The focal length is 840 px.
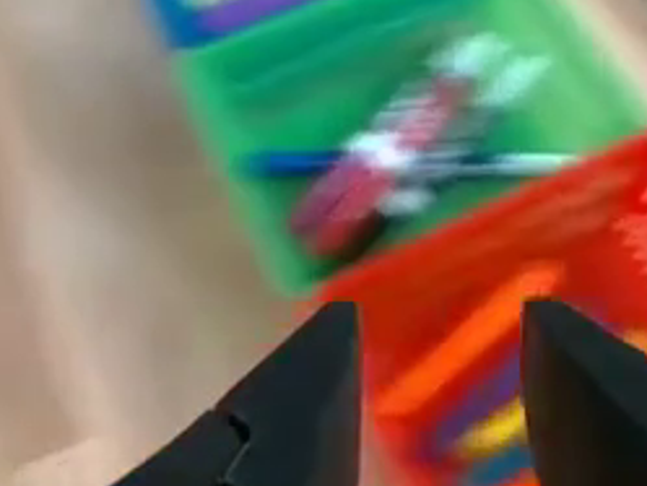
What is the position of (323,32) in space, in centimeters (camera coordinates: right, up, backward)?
(0.0, 8.8, -34.9)

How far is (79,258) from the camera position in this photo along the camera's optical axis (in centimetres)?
36.1

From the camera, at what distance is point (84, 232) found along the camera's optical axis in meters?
0.366

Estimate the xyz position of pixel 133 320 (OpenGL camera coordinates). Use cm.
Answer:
(-7.6, -3.1, -35.0)

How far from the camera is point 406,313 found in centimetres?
33.0

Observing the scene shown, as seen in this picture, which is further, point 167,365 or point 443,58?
point 443,58

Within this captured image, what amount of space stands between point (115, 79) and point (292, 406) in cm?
34.6

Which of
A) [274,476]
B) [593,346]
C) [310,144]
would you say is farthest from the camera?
[310,144]

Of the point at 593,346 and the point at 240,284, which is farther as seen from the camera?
the point at 240,284

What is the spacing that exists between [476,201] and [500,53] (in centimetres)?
7.1

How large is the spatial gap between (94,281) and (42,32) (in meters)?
0.135

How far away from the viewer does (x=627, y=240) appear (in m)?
0.344

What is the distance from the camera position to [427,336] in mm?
337

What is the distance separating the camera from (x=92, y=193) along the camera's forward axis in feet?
1.224

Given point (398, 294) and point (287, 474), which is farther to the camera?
point (398, 294)

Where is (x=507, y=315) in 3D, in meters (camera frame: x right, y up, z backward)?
(0.072, -0.028, -0.329)

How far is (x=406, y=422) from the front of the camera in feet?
1.056

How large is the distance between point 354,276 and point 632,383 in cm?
21.1

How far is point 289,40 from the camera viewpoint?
34.2 cm

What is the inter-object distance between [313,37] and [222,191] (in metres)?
0.078

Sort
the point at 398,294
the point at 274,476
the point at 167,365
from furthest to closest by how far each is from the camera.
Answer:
1. the point at 167,365
2. the point at 398,294
3. the point at 274,476

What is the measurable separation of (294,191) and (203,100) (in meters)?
0.059

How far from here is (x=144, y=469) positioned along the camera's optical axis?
67 mm
